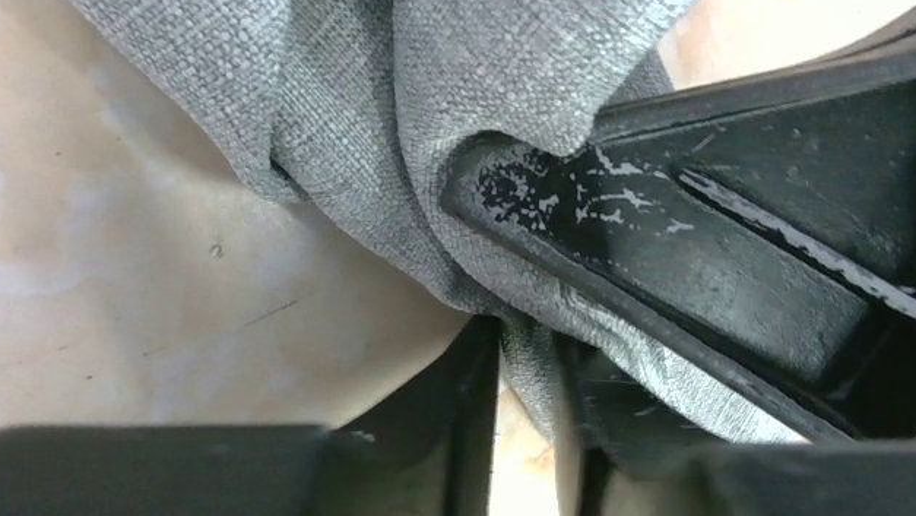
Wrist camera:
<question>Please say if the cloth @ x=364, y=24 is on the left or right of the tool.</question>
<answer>Left</answer>
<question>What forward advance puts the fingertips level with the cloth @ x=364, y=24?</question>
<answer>0.9cm</answer>
